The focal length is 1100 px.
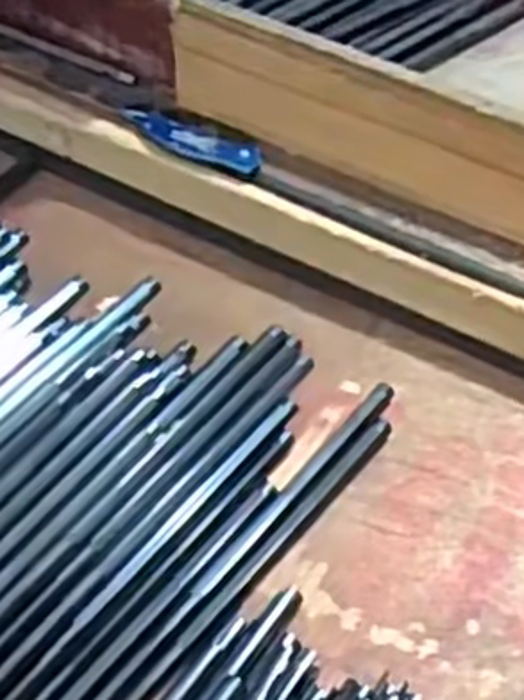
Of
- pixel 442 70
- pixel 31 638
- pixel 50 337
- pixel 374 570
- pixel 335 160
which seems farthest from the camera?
pixel 442 70

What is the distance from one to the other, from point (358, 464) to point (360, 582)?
0.071 metres

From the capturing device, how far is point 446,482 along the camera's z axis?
55.8 centimetres

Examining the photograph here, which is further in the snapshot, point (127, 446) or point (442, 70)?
point (442, 70)

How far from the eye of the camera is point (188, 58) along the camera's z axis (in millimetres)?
687

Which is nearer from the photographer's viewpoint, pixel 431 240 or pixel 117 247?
pixel 431 240

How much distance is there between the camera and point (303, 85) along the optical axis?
656 millimetres

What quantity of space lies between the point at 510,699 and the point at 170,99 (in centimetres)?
42.0

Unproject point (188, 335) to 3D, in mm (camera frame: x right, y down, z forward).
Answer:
(-41, -7, 634)

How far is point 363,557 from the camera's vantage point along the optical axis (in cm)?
52.4

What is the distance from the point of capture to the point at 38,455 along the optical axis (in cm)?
51.4

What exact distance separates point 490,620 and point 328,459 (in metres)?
0.119

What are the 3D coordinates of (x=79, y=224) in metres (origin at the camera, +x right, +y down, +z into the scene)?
(-0.111, -0.075, 0.698)

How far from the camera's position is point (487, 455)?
0.572 meters

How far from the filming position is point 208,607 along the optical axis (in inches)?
19.63

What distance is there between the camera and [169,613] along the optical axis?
49.4cm

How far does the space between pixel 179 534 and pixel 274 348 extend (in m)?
0.116

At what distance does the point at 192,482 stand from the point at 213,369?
6.3cm

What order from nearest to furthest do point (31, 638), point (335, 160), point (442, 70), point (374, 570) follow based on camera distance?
point (31, 638) → point (374, 570) → point (335, 160) → point (442, 70)

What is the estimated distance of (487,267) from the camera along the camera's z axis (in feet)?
2.009

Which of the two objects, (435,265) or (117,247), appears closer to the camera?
(435,265)

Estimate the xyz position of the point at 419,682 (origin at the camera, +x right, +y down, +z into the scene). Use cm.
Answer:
(6.9, 14.7, 47.4)

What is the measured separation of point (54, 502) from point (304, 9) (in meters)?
0.394
